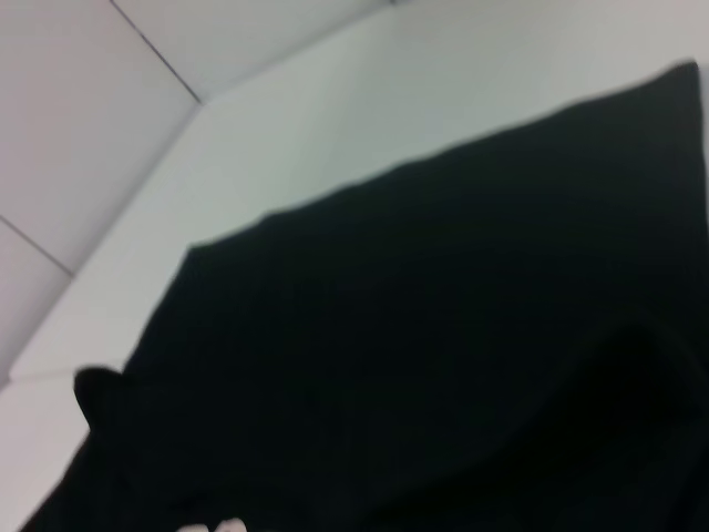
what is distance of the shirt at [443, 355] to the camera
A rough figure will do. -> 0.41 meters
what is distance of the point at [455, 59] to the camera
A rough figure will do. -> 0.70 meters
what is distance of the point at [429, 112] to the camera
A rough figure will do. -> 0.65 meters
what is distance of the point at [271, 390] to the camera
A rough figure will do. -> 0.48 meters
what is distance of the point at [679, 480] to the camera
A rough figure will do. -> 0.28 meters
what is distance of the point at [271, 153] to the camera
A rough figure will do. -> 0.82 meters
